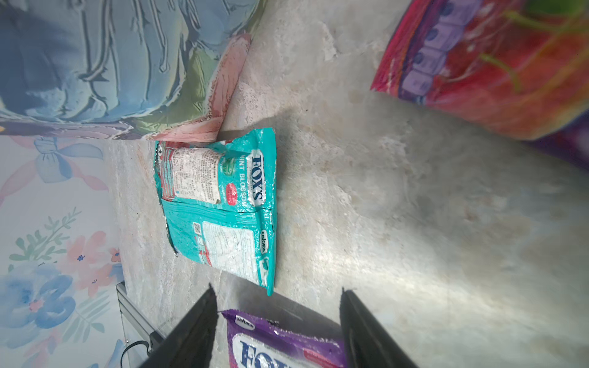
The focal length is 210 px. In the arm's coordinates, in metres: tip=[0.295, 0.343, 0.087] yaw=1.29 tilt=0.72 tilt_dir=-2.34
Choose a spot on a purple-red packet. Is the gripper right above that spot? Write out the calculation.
Purple-red packet: pixel (262, 346)
Spot straight below the gripper: (336, 245)
Gap right in the picture ~ -0.058 m
Gap up in the picture ~ -0.099 m
Picture right, in the arm's axes = (cos(yaw), sin(yaw)) = (cos(1.29), sin(1.29)) = (0.277, 0.961)
Picture up, in the arm's axes = (-sin(yaw), cos(yaw)) = (-0.961, 0.277)
Move = gap right * picture right + gap up * picture up = -0.058 * (0.277, 0.961) + (-0.099) * (-0.961, 0.277) = (0.079, -0.083) m
Goal = tip + move = (0.295, 0.343) + (0.079, -0.083) = (0.374, 0.260) m
Distance to move = sqrt(0.079**2 + (-0.083)**2) = 0.115 m
Lined up (within 0.02 m)? 0.115 >= 0.02, so no
